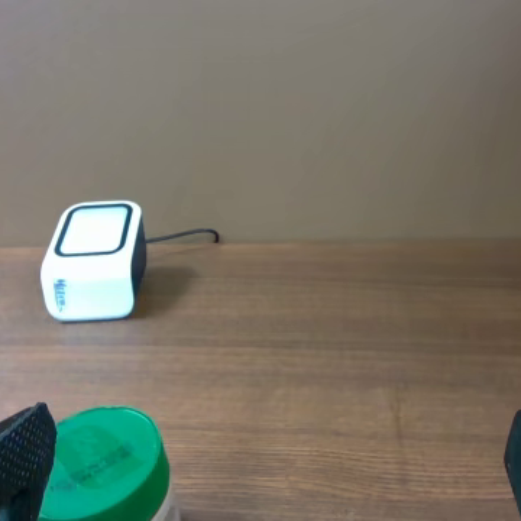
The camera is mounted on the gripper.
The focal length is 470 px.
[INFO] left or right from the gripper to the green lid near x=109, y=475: left
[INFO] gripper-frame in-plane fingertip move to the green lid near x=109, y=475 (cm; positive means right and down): (-7.6, 10.0)
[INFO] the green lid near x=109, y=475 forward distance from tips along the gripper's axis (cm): 7.4
